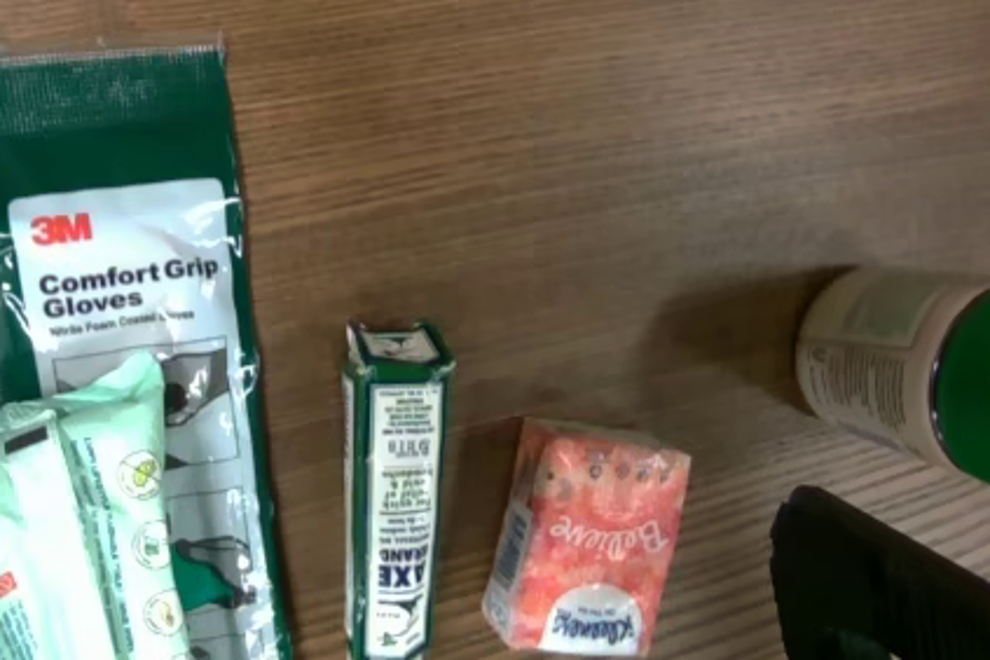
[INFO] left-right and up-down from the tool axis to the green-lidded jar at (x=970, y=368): 17.5 centimetres to the right, then 5.5 centimetres down
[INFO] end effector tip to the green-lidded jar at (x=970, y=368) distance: 21.8 centimetres
